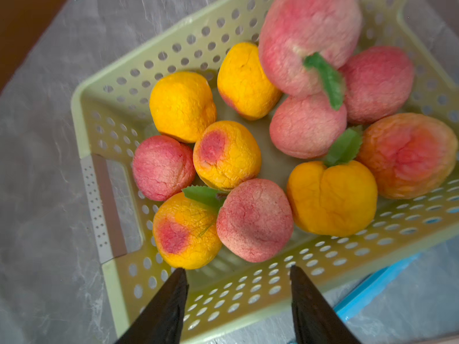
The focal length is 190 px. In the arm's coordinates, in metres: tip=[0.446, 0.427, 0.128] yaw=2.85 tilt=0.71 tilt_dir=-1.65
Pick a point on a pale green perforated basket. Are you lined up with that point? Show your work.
Pale green perforated basket: at (236, 292)
Where the gripper would land if lowered vertically: (250, 258)
Gap right in the image ≈ -0.012 m
Gap up in the image ≈ -0.026 m
Image right, in the arm's axes = (cos(yaw), sin(yaw)) = (cos(2.85), sin(2.85)) = (-0.958, 0.287)
Image up, in the arm's axes = (-sin(yaw), cos(yaw)) = (-0.287, -0.958)
Move = gap right × image right + gap up × image up = -0.012 × (-0.958, 0.287) + (-0.026) × (-0.287, -0.958) = (0.019, 0.021) m
New position = tip + move = (0.446, 0.427) + (0.019, 0.021) = (0.465, 0.448) m
Distance to move = √(0.019² + 0.021²) = 0.028 m
Lined up (within 0.02 m)? 0.028 ≥ 0.02, so no
